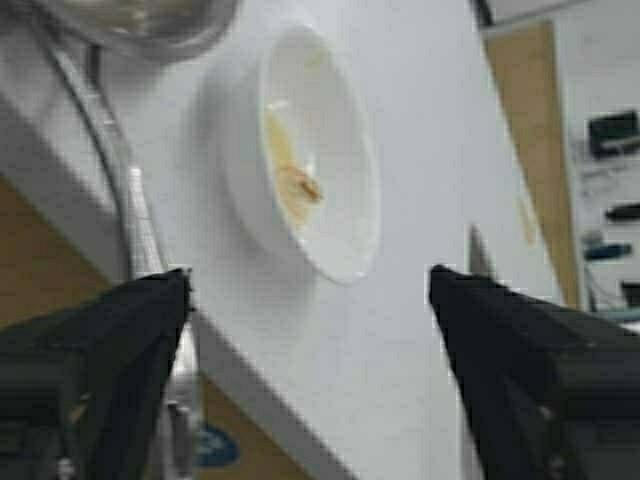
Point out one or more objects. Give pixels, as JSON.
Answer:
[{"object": "pan", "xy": [149, 26]}, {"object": "shrimp", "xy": [300, 185]}, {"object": "bowl", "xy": [341, 230]}]

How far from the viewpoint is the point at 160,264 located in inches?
9.19
